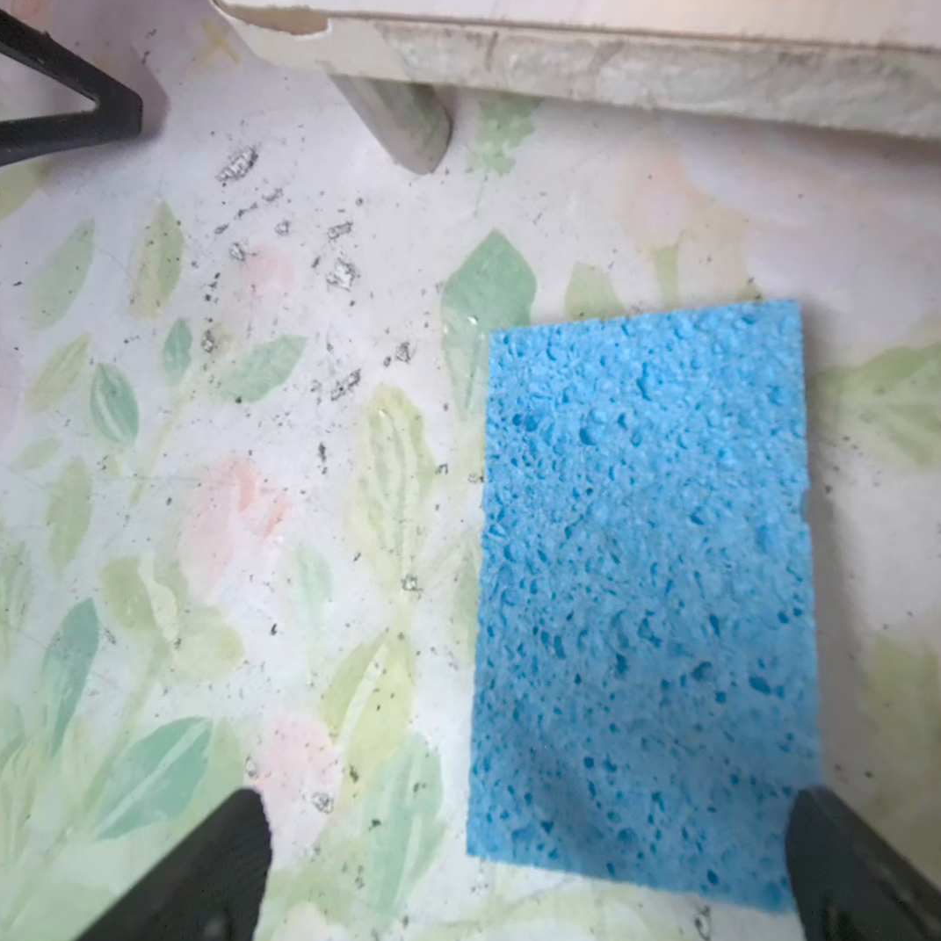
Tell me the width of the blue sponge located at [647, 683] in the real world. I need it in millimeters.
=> 74 mm.
